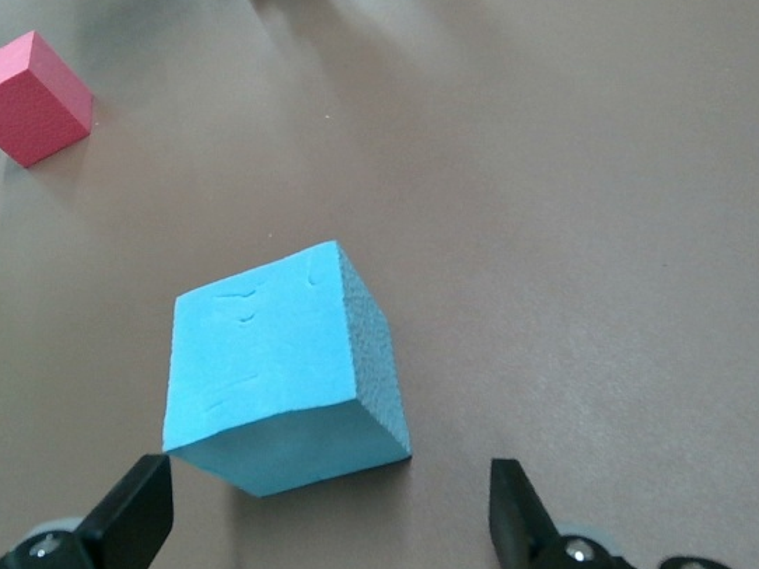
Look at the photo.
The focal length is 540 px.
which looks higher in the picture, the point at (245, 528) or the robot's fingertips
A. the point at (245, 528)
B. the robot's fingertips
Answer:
B
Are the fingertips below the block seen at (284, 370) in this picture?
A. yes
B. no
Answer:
A
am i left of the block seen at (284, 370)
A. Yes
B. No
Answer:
B
